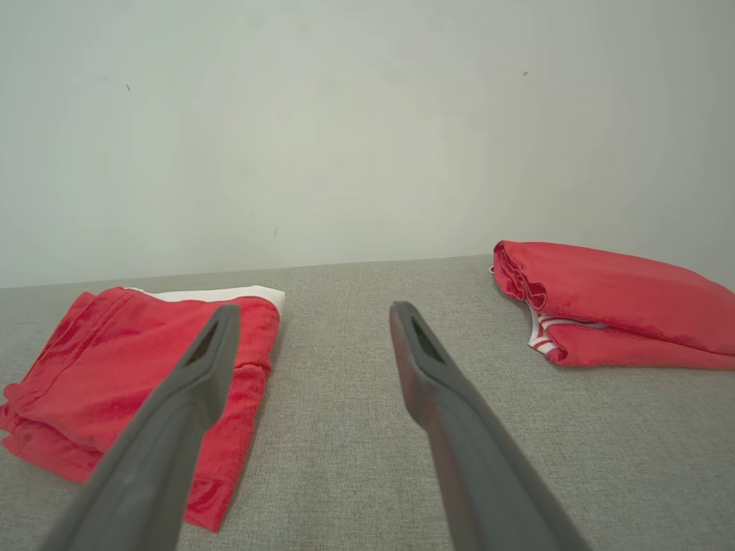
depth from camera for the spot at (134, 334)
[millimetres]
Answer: 269
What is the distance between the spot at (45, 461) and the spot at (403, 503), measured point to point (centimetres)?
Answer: 20.6
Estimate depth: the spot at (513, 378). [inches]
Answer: 10.9
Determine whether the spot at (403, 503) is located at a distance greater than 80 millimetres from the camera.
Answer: Yes
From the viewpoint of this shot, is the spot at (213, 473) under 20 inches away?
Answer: Yes
